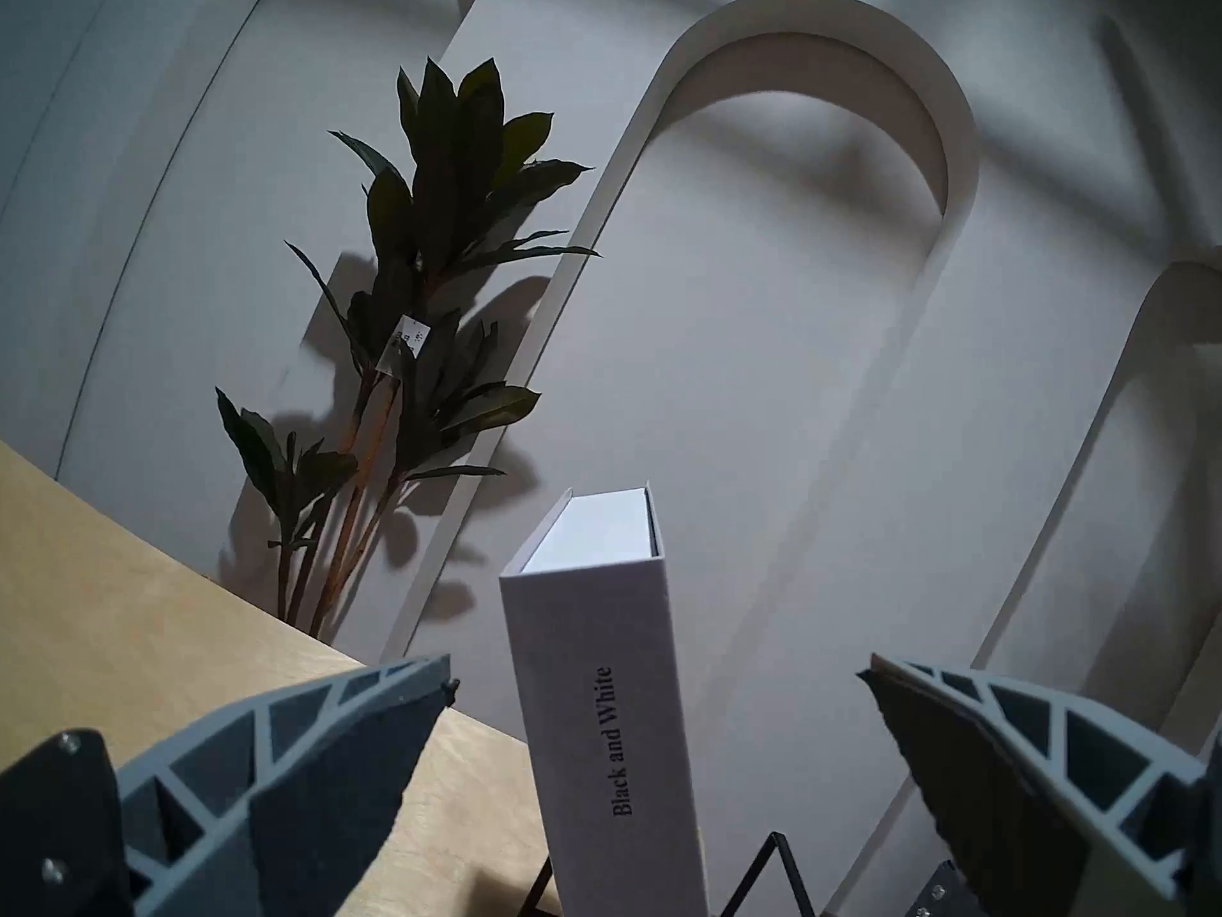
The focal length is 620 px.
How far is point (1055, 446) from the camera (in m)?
1.418
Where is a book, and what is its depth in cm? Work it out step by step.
Position in the image: (586, 585)
Opposite edges: (543, 821), (693, 802)
Span in the image = sqrt((693 - 543)^2 + (821 - 802)^2) = 151 px
Real span: about 3.9 cm
Depth = focal length * real span / span in the image = 620 * 3.9 / 151 = 16.0 cm
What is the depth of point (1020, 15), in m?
1.341
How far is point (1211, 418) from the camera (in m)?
1.594
